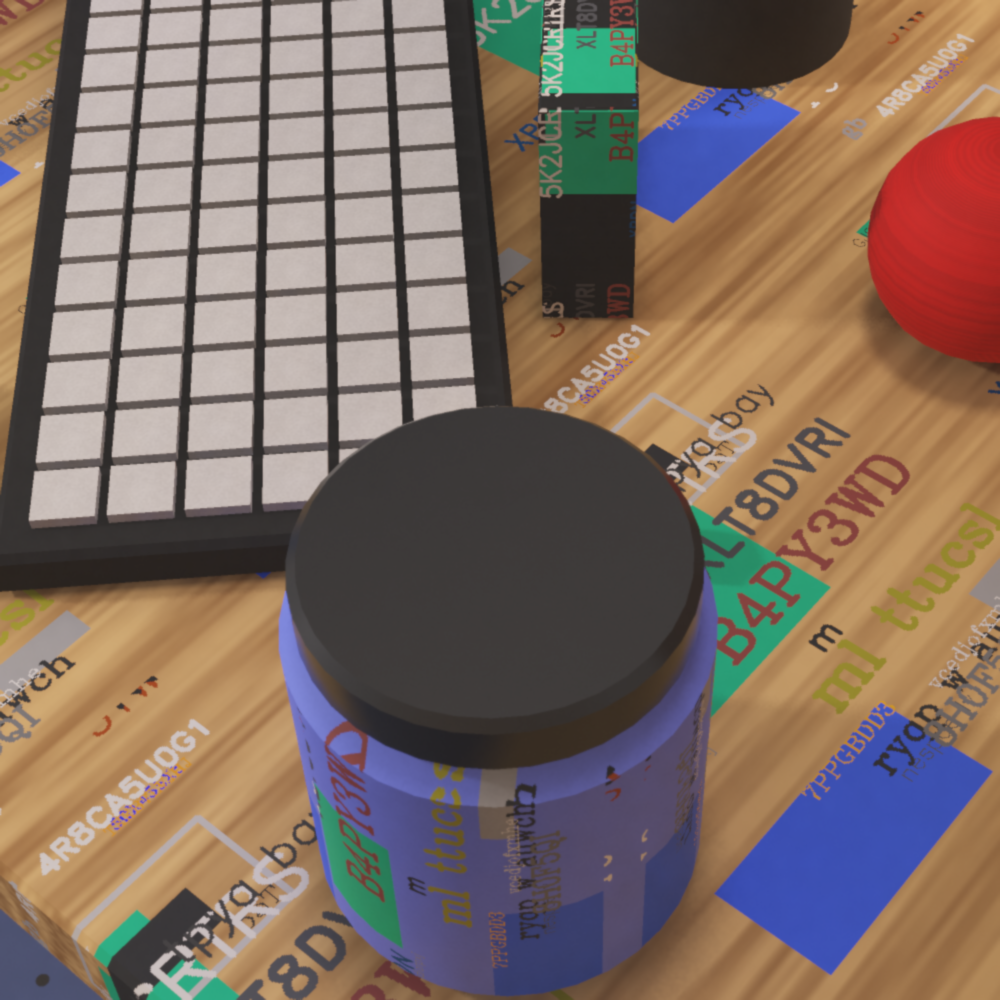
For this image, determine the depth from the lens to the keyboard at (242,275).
0.524 meters
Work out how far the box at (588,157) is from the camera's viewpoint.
0.489 meters
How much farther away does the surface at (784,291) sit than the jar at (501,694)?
0.206 meters
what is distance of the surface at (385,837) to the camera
0.360 meters
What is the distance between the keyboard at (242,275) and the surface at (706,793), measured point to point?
0.195 meters
